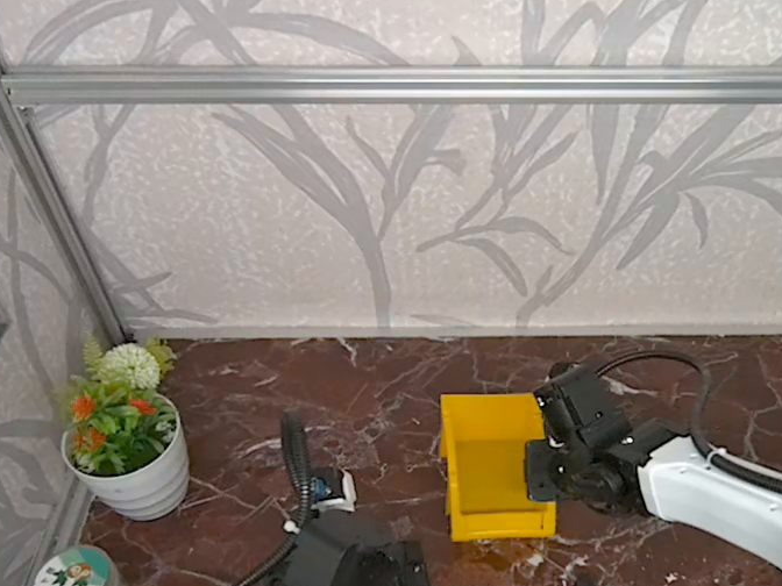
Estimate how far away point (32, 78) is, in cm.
94.7
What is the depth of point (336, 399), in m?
1.17
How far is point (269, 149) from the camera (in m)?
1.05
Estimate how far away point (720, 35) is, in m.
0.95
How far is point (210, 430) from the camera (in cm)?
113.4
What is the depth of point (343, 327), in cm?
127.2
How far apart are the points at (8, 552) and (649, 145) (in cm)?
91.5
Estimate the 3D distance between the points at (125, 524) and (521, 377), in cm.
54.2
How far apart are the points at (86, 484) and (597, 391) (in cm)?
58.3
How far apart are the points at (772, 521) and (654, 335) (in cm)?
67.6
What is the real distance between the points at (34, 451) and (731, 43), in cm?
96.7
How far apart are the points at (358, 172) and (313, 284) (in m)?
0.20
